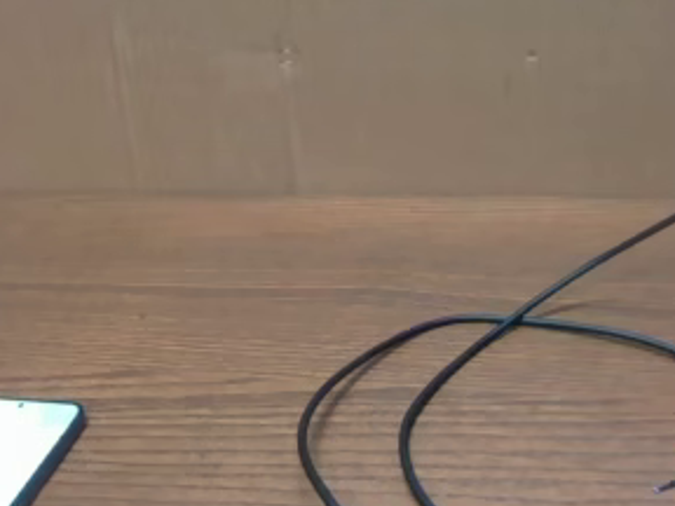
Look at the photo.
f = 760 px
**Depth check: is the surface at (408, 479) in front of the surface at (563, 272) from the camera's point of view?**
yes

**closer one? the surface at (427, 497) / the surface at (523, 186)**
the surface at (427, 497)

**Quick one: depth of the surface at (123, 69)?**
25.4 in

**Given 30 in, is the surface at (287, 36) nearer the camera than that?**
yes

